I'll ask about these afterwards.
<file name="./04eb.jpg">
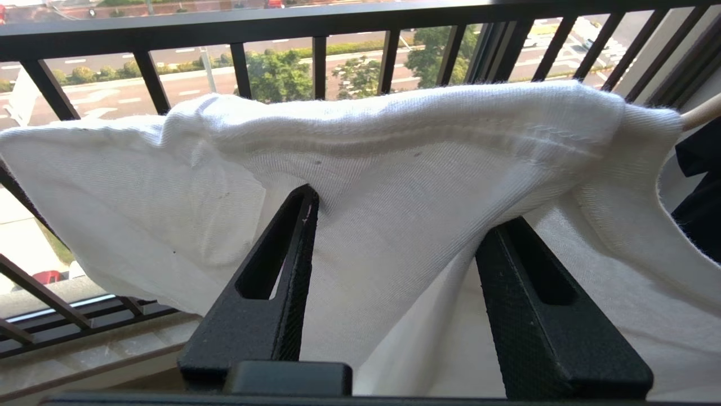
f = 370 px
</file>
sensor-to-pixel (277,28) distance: 15.8 in.
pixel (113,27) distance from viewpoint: 14.4 in.
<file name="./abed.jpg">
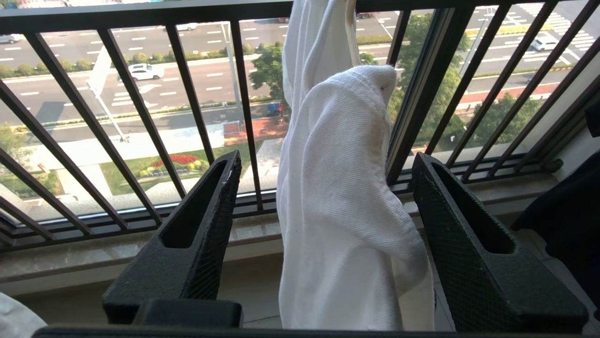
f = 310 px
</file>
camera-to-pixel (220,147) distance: 33.4 in.
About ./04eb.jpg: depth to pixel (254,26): 15.4 in.
